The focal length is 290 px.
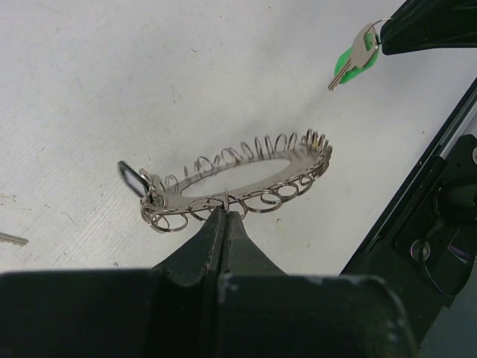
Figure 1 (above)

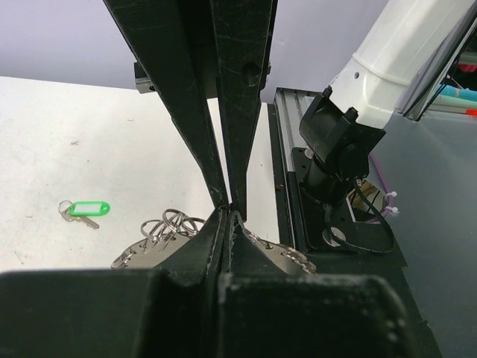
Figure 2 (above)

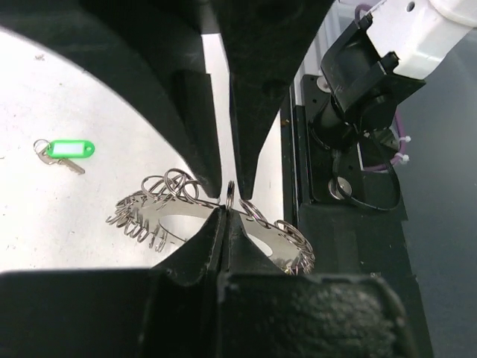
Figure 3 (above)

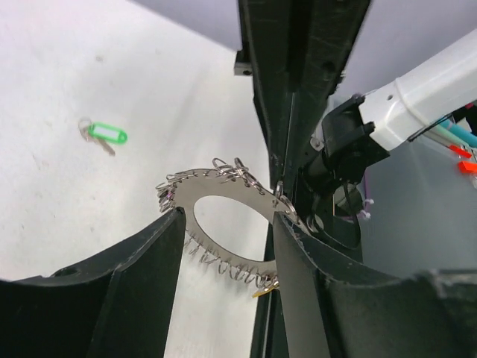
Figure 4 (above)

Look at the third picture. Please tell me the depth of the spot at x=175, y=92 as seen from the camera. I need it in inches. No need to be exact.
3 inches
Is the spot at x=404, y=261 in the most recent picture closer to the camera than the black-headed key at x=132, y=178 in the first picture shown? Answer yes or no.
No
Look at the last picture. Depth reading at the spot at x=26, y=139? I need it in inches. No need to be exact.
13 inches
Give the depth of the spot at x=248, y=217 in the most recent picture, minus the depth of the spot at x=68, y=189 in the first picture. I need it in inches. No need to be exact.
4 inches
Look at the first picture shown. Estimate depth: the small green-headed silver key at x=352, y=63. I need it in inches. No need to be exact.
8 inches
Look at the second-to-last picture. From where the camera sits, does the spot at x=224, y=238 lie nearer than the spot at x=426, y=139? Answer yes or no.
Yes
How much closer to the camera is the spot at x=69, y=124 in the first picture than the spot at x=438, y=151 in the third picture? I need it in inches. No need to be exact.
4 inches
